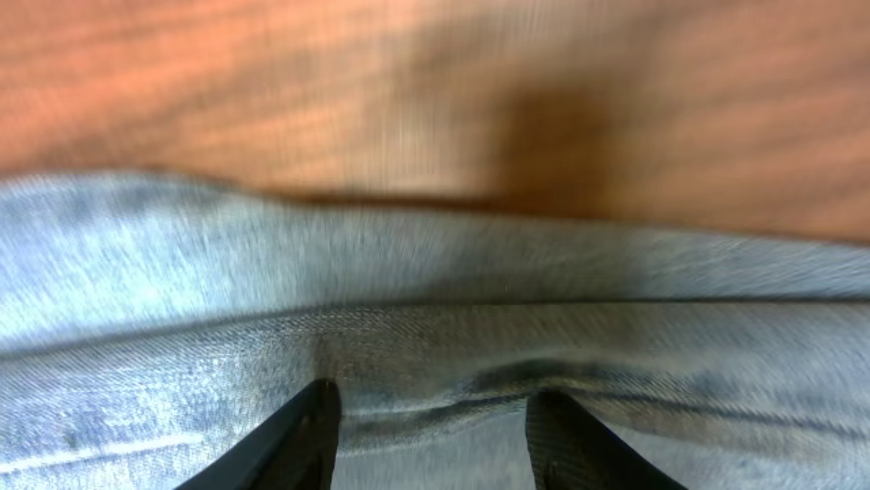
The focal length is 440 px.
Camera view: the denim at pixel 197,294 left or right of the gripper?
The answer is left.
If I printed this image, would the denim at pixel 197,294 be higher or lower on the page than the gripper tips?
In the image, the denim at pixel 197,294 appears higher than the gripper tips.
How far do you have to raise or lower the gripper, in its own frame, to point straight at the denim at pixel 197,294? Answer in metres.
Around 0.018 metres up, I think.
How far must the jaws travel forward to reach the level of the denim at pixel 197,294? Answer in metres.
About 0.016 metres, forward only.
